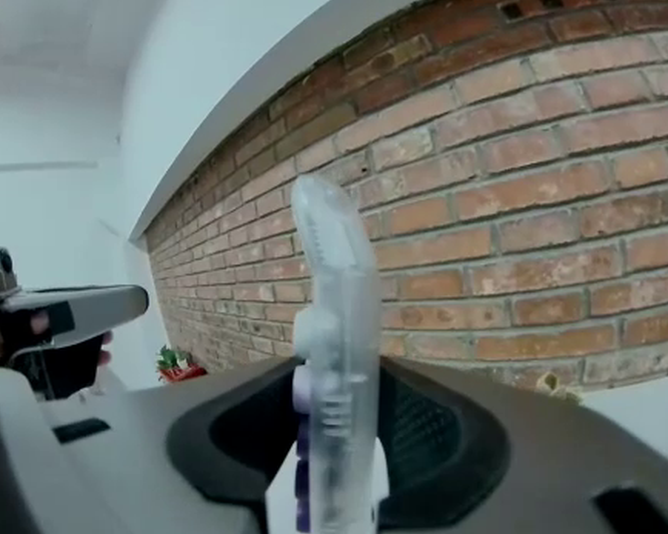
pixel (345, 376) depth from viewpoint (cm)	8.4
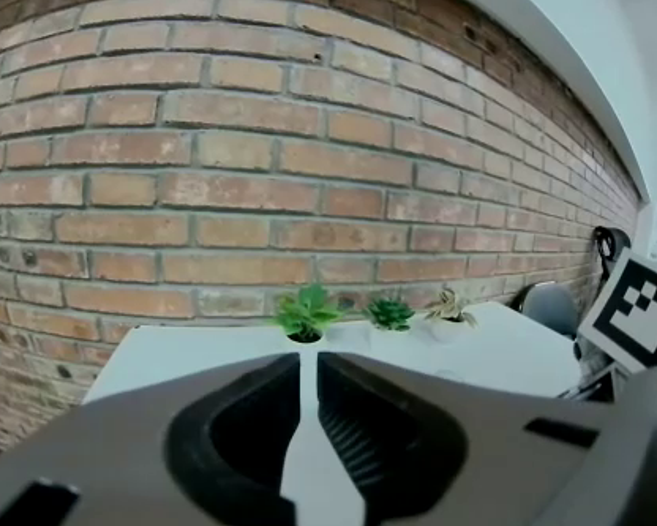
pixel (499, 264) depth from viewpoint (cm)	54.2
